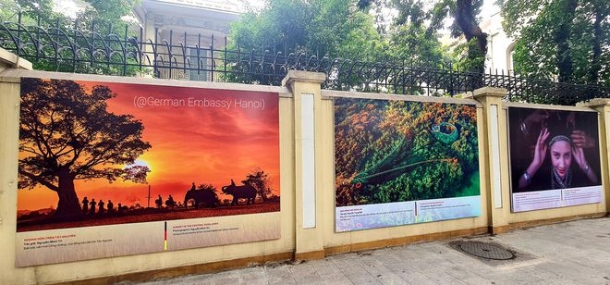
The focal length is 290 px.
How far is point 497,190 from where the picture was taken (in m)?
5.50

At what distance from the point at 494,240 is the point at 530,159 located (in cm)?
201

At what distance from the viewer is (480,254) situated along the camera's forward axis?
174 inches

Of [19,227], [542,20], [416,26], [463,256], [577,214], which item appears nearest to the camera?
[19,227]

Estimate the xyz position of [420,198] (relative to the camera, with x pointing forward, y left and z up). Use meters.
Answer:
(4.95, -1.96, -0.95)

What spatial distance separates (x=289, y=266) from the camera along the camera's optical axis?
4.02 metres

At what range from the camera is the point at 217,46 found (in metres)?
13.8

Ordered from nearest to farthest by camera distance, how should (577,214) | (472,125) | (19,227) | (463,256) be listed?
(19,227) < (463,256) < (472,125) < (577,214)

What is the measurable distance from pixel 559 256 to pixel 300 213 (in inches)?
154

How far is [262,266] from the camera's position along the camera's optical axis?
4020 millimetres

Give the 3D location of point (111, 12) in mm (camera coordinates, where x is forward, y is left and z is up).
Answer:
(8242, 5450, 3655)

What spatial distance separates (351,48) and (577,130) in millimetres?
6284

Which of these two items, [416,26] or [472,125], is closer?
[472,125]

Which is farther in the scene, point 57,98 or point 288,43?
point 288,43

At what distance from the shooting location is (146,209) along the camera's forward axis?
3.66 meters

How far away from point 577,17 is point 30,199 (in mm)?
12704

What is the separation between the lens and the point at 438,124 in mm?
5180

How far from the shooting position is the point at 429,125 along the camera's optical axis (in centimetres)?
511

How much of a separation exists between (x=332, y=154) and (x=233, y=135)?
59.1 inches

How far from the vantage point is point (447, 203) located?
16.8 ft

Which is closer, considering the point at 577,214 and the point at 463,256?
the point at 463,256

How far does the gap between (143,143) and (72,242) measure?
1.37m

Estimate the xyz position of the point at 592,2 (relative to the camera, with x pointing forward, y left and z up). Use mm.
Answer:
(7945, -7812, 3799)
